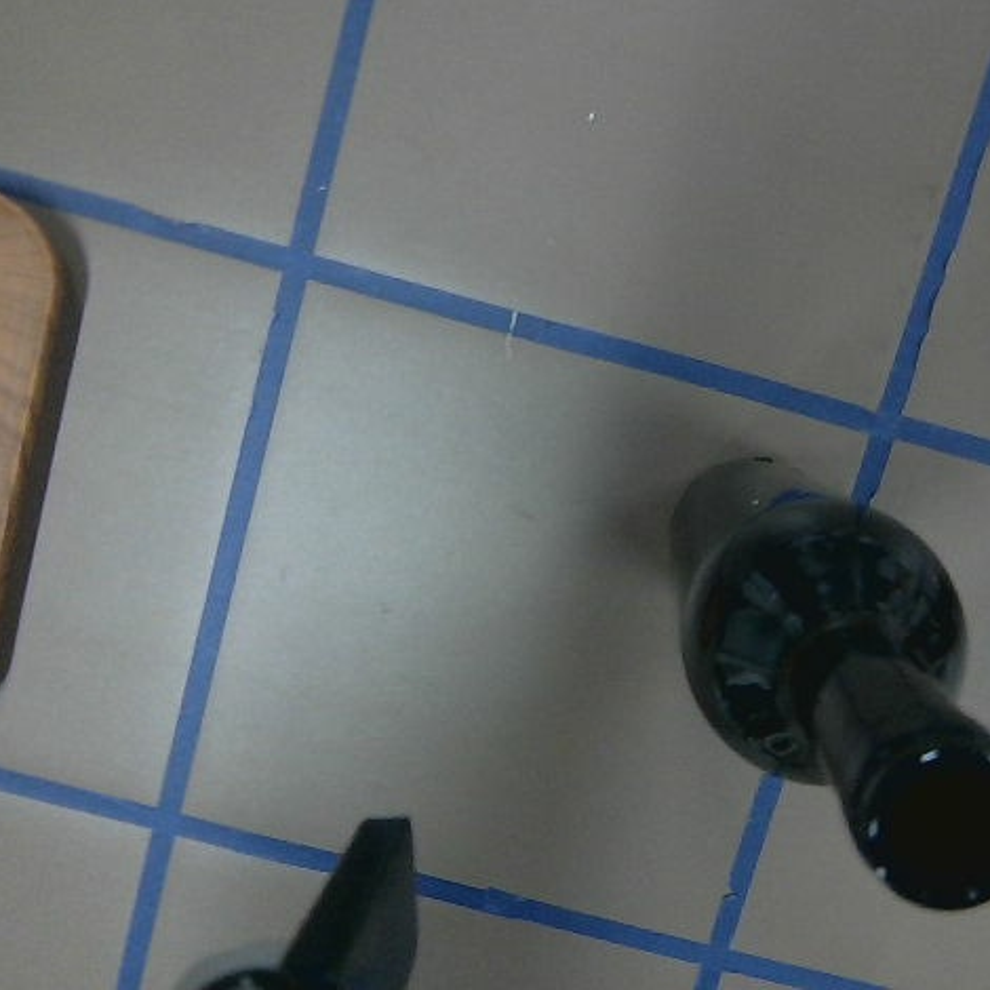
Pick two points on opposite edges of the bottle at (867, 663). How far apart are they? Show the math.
Actual size ≈ 6.4 cm
Edges: (773, 772), (946, 574)
Apparent size = √((946 - 773)² + (772 - 574)²) = 263 px
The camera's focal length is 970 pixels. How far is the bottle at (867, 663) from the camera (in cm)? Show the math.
Depth = focal length · actual size / apparent size = 970 · 6.4 / 263 = 23.6 cm
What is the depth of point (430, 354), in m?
0.39
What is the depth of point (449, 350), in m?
0.39
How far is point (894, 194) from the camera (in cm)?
37.9
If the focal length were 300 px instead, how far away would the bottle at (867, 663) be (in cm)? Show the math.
Depth = focal length · actual size / apparent size = 300 · 6.4 / 263 = 7.3 cm
